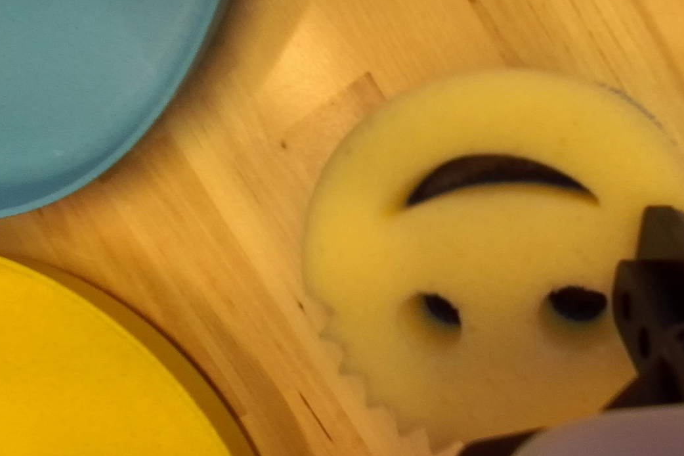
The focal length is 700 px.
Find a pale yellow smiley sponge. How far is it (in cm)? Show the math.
Pixel: (491, 182)
Edge pixels: (416, 425), (554, 74)
Apparent span = sqrt((554 - 416)**2 + (425 - 74)**2) = 377 px
Real span ~ 9.4 cm
Depth = focal length * real span / apparent span = 700 * 9.4 / 377 = 17.5 cm
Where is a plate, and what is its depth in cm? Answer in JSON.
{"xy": [0, 14], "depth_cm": 23.7}
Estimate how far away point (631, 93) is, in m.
0.186
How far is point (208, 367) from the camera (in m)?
0.252
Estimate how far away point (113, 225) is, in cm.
24.9
